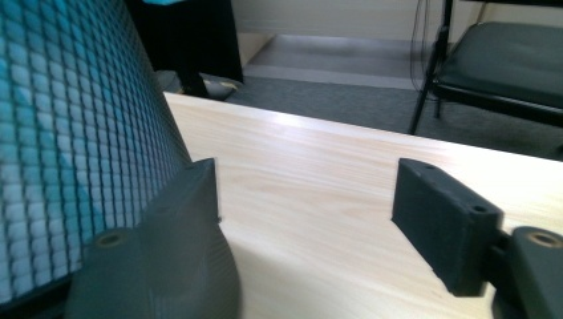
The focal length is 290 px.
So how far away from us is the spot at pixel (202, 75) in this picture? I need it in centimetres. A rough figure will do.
Estimated at 146 centimetres.
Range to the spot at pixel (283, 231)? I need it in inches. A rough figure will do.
Looks like 10 inches.
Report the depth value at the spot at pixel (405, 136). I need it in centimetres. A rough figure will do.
It's about 30 centimetres away.
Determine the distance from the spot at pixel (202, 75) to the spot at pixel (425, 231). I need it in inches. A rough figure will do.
59 inches
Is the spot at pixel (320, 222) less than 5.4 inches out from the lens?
Nope.
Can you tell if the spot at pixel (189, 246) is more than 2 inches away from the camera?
Yep.
